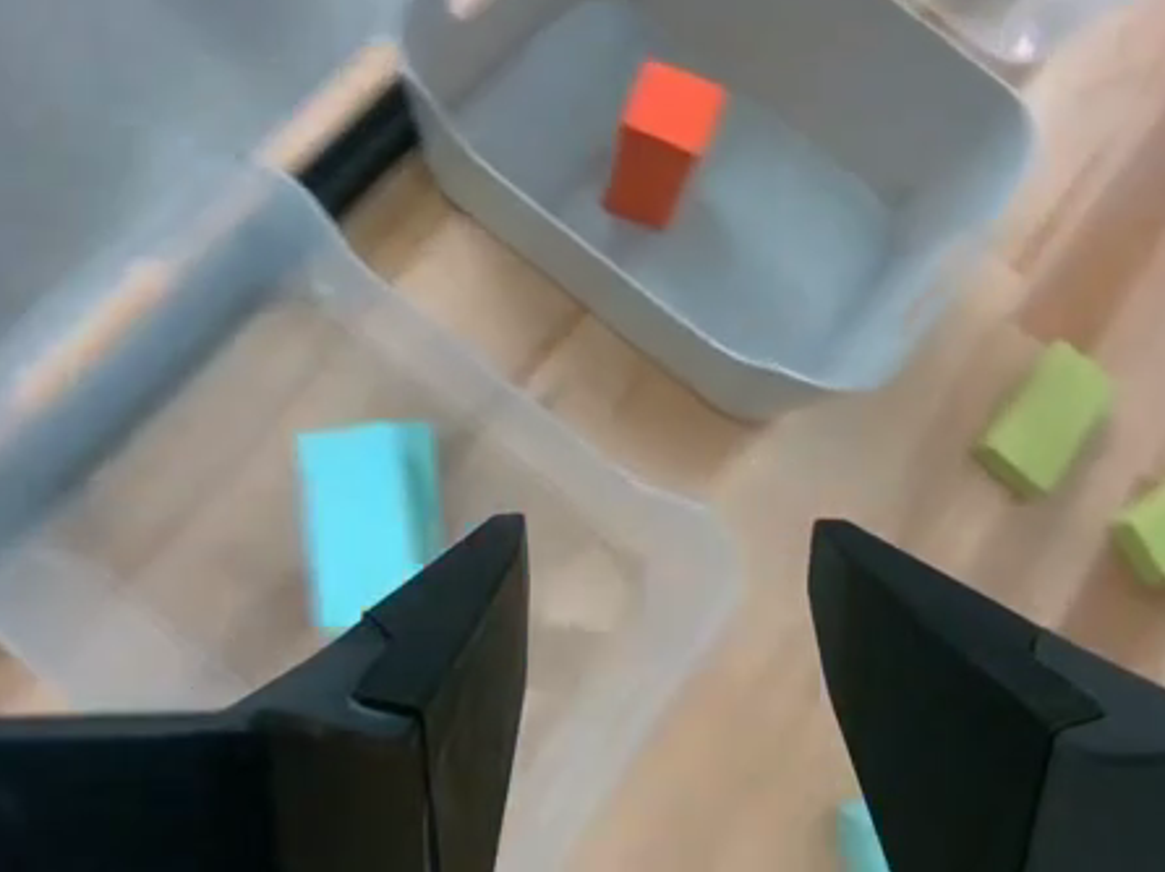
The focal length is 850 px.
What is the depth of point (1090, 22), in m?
0.405
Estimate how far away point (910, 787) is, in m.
0.079
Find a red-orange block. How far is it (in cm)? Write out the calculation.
Position in the image: (677, 103)
Edges: (621, 131), (698, 162)
Size in the image = √((698 - 621)² + (162 - 131)²) = 83 px
Physical size ≈ 2.9 cm
Distance = focal length × physical size / size in the image = 850 × 2.9 / 83 = 29.7 cm
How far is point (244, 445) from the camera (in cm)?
29.7
